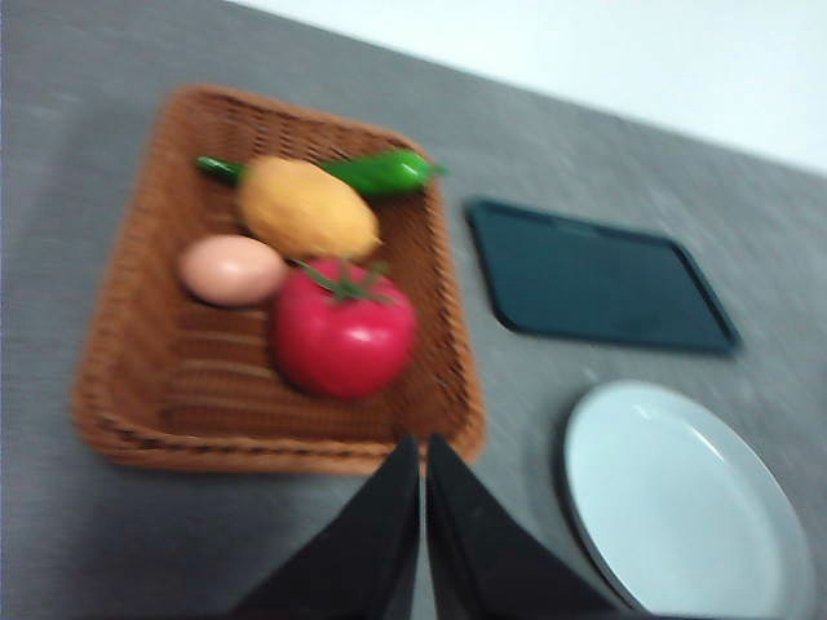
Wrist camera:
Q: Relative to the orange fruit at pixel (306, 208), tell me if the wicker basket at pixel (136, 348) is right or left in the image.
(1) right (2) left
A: (2)
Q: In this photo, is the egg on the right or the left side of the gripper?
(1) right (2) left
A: (2)
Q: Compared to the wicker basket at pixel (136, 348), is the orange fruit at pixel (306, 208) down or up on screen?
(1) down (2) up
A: (2)
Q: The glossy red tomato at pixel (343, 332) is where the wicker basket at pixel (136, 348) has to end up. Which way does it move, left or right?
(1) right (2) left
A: (1)
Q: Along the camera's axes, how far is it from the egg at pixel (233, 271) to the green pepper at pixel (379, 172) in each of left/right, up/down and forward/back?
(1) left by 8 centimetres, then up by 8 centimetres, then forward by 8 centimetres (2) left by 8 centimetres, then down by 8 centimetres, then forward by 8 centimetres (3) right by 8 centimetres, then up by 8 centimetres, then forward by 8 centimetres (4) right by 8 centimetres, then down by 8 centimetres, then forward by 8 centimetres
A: (3)
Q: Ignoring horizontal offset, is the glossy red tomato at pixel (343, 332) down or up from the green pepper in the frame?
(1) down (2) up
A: (1)
